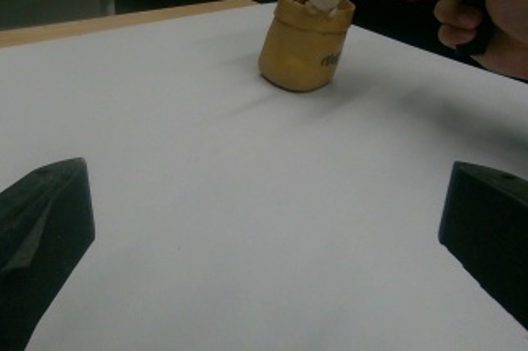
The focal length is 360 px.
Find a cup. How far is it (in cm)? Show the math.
Pixel: (305, 36)
Endpoints: (270, 29), (340, 52)
Apparent size = √((340 - 270)² + (52 - 29)²) = 74 px
Actual size ≈ 6.9 cm
Distance from the camera = focal length · actual size / apparent size = 360 · 6.9 / 74 = 33.6 cm
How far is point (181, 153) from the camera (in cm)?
24.9
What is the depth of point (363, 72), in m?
0.41
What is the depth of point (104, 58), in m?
0.35
